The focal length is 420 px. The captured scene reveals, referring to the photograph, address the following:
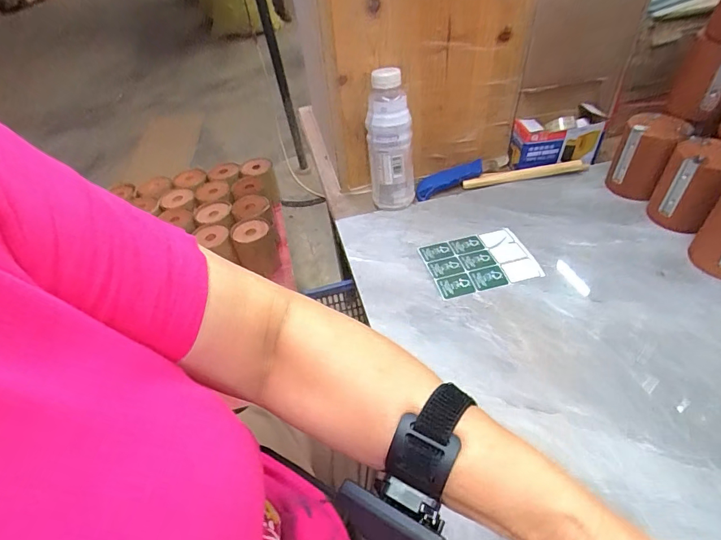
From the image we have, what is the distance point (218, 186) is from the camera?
104.6cm

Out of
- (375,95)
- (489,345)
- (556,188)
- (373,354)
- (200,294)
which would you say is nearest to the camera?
(200,294)

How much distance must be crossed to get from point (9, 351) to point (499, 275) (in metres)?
0.500

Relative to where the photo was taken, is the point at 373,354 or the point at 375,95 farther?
the point at 375,95

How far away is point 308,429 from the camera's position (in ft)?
0.882

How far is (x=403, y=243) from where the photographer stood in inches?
24.15

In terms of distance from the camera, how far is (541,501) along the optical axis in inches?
8.36

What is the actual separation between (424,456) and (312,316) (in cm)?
10.8

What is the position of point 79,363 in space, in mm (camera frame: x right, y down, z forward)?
(-111, 37, 166)

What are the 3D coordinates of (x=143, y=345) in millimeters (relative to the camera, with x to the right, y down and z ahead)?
(-107, 37, 208)

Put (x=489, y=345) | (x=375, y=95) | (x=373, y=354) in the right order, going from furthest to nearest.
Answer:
(x=375, y=95) > (x=489, y=345) > (x=373, y=354)

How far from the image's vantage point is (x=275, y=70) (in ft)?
5.400

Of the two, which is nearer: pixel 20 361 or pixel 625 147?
pixel 20 361

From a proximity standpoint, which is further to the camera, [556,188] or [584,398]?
[556,188]

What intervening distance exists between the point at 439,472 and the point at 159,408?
0.487ft

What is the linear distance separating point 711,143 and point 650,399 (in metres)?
0.363

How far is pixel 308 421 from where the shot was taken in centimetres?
26.5

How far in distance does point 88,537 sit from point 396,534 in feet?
0.517

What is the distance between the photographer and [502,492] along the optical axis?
0.219m

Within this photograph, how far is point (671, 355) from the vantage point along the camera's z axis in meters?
0.445

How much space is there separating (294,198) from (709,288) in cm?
160.0

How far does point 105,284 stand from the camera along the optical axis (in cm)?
19.3

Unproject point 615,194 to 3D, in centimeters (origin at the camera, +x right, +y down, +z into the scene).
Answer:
(39.5, -11.7, 65.0)
